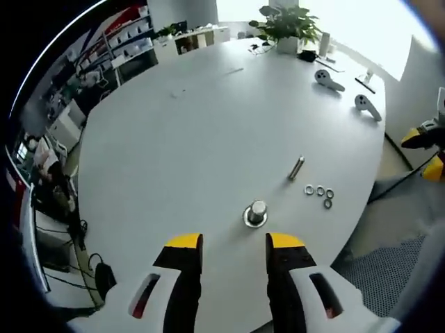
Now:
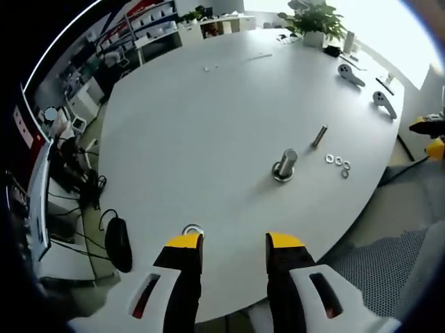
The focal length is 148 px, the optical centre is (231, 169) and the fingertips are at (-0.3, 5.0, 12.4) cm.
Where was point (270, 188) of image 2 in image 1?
[244, 234]
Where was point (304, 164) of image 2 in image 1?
[281, 199]
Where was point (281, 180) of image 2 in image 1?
[254, 226]
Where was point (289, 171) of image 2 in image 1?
[261, 218]
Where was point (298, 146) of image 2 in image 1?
[273, 179]
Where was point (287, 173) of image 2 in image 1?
[259, 219]
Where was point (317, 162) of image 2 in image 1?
[295, 196]
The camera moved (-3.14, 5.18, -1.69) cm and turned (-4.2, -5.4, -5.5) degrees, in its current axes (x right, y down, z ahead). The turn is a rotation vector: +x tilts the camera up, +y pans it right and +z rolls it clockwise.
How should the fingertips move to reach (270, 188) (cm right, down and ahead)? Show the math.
Same point in image 1: (244, 234)
Lens distortion: too large to triangulate
Depth by eye ≈ 22.7 cm
Right of the camera ≈ 6.2 cm
Down from the camera ≈ 3.0 cm
Offset = (right, down, depth) - fingertips = (6.2, 3.0, 22.7) - (-0.3, 5.0, 12.4) = (6.5, -2.0, 10.3) cm
Between the fingers? no
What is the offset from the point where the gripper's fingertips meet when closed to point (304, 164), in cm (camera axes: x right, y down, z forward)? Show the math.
Same point in image 1: (281, 199)
Lens distortion: too large to triangulate
Depth by eye ≈ 23.8 cm
Right of the camera ≈ 12.7 cm
Down from the camera ≈ -0.9 cm
Offset = (right, down, depth) - fingertips = (12.7, -0.9, 23.8) - (-0.3, 5.0, 12.4) = (13.0, -5.9, 11.4) cm
Between the fingers? no
